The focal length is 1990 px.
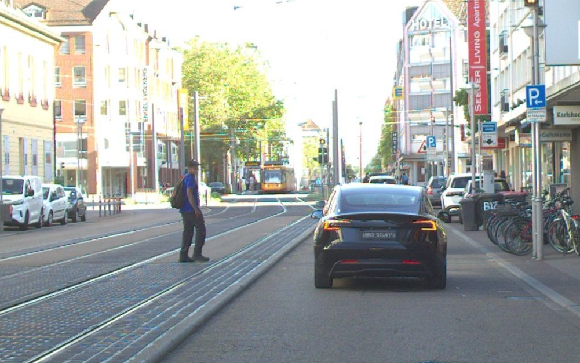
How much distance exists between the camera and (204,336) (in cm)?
1882

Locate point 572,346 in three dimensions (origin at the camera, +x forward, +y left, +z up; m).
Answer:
(17.94, -2.57, -1.49)

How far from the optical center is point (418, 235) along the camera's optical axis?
2615 centimetres

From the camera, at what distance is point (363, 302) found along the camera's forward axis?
24109 millimetres

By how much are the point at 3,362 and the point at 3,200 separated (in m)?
55.1

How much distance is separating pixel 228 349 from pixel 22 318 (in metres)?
4.23

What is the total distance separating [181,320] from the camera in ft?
65.5

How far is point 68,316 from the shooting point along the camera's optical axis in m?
21.3

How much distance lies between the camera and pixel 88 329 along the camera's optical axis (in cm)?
1939

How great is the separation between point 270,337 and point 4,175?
5435 centimetres

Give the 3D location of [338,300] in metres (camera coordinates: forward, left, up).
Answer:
(24.87, -0.61, -1.47)

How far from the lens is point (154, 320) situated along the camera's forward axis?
20111 mm

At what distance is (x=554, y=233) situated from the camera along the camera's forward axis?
118 ft

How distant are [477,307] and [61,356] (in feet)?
27.1

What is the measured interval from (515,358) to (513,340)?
1.74 meters

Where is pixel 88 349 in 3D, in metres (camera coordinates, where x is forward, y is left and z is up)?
(17.12, 1.73, -1.43)

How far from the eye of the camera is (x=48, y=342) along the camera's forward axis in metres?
17.8
